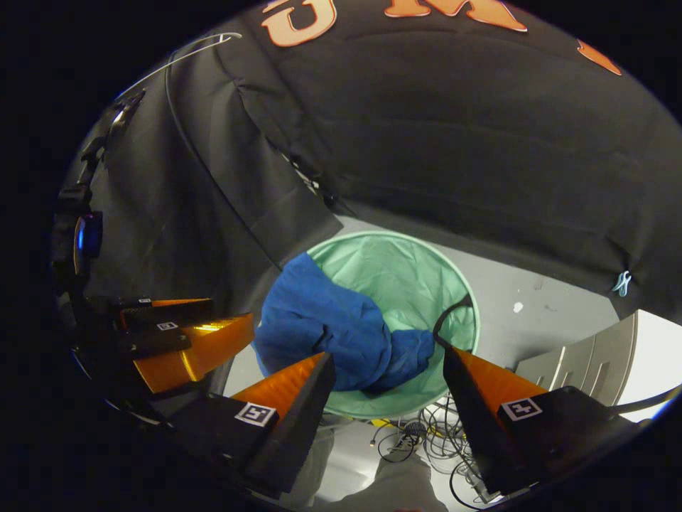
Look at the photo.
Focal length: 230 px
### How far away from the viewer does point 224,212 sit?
0.760 m.

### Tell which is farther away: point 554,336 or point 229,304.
Point 229,304.

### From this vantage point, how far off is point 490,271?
0.737 m.

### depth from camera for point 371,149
0.628 m.

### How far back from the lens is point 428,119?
0.468 m.

